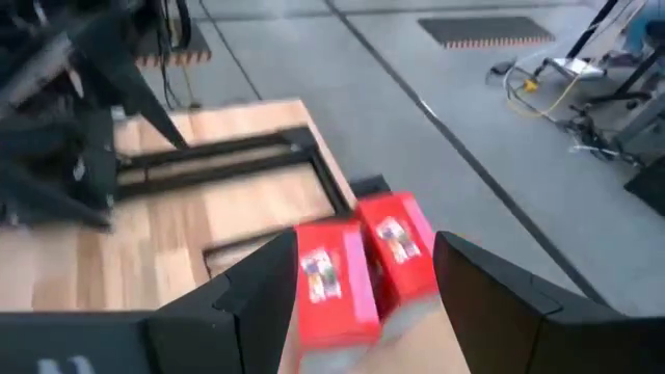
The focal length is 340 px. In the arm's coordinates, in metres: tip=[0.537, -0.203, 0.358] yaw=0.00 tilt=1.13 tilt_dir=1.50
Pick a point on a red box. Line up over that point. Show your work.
Red box: at (338, 316)
Going straight down, the gripper lands at: (328, 345)
Gap right in the picture ≈ 0.005 m
Gap up in the picture ≈ 0.014 m
Picture right, in the arm's axes = (cos(yaw), sin(yaw)) = (cos(0.00), sin(0.00)) = (1.000, 0.000)
Picture up, in the arm's axes = (-sin(yaw), cos(yaw)) = (0.000, 1.000)
Move = gap right * picture right + gap up * picture up = 0.005 * (1.000, 0.000) + 0.014 * (0.000, 1.000) = (0.005, 0.014) m
Goal = tip + move = (0.537, -0.203) + (0.005, 0.014) = (0.542, -0.189) m
Length of the move = sqrt(0.005^2 + 0.014^2) = 0.015 m
Lined up to begin with (within 0.02 m)? 0.015 < 0.02, so yes
